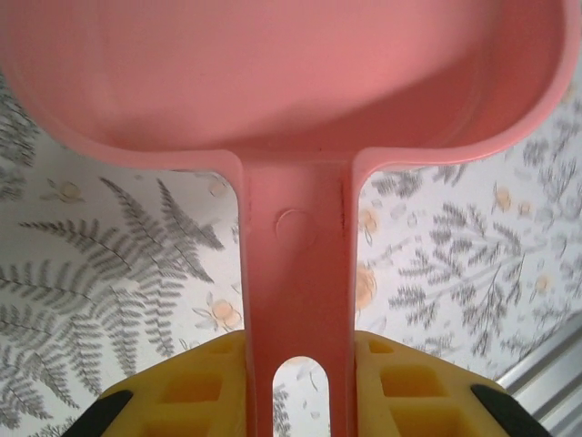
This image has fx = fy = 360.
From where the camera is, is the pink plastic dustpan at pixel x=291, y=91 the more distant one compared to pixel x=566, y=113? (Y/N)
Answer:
N
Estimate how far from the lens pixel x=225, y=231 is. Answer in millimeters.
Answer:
Roughly 195 mm.
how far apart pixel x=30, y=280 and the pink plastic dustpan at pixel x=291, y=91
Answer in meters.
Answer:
approx 0.162 m
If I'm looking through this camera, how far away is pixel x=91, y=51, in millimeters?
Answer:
Roughly 102 mm.
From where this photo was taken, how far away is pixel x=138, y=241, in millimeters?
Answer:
Depth: 185 mm.
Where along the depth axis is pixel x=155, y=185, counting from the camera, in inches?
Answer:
Estimated at 7.3 in.
